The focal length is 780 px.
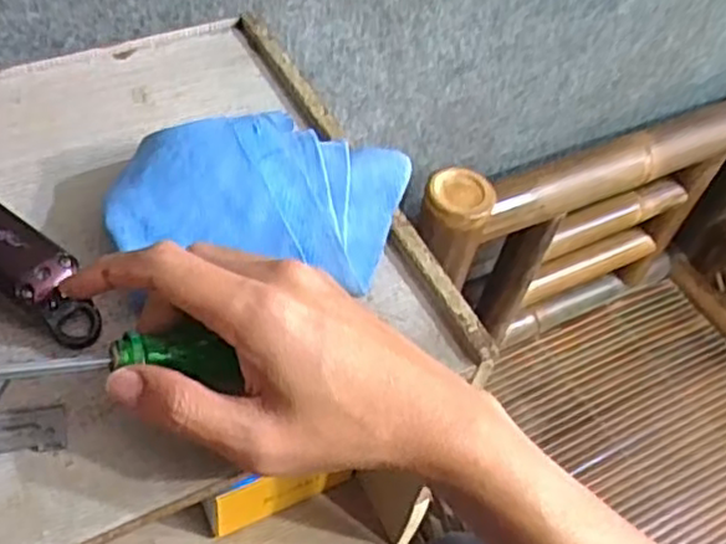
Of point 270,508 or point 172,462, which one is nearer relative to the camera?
point 172,462

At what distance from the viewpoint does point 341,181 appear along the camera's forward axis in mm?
404

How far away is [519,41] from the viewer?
2.471 feet

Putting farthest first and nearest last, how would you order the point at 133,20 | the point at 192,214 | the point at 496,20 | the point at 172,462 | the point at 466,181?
the point at 466,181 → the point at 496,20 → the point at 133,20 → the point at 192,214 → the point at 172,462

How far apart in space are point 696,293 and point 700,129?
1.093ft

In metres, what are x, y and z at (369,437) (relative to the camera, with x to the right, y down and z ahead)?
(0.003, 0.066, 0.313)

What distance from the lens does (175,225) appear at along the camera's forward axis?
378 mm

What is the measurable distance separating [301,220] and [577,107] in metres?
0.58

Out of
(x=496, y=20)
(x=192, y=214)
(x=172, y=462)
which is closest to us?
(x=172, y=462)

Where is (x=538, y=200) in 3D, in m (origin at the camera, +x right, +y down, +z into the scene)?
(0.185, -0.075, 0.830)

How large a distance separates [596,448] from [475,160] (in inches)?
17.06

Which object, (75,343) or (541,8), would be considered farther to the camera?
(541,8)

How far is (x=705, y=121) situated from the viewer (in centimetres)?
91.8

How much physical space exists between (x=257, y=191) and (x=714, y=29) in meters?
0.69

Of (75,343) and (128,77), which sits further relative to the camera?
(128,77)

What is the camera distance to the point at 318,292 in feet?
1.06

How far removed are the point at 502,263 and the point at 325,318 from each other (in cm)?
67.8

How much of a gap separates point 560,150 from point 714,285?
1.374 feet

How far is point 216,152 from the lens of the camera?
1.266ft

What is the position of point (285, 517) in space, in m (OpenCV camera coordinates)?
(-0.062, 0.195, 0.618)

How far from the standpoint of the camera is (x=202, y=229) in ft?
1.25

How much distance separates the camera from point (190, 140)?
15.24 inches

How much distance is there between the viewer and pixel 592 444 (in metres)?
1.03
